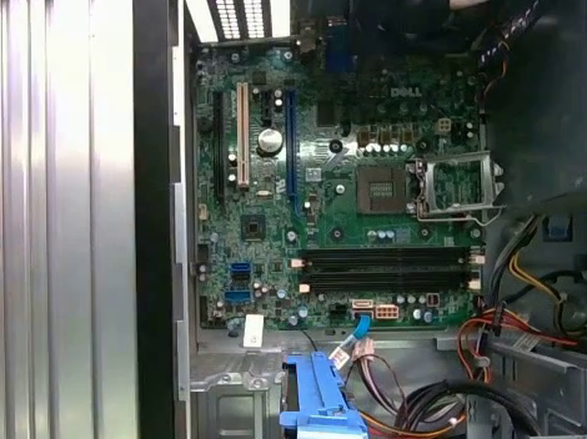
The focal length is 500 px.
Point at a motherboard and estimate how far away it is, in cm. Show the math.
Position in the image: (327, 222)
Edges: (342, 70), (342, 327)
Span in pixels = 327 − 70 = 257 px
True span ≈ 21.9 cm
Depth = focal length × true span / span in pixels = 500 × 21.9 / 257 = 42.6 cm
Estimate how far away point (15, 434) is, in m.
0.439
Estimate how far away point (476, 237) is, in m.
0.419
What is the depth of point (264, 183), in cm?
42.0
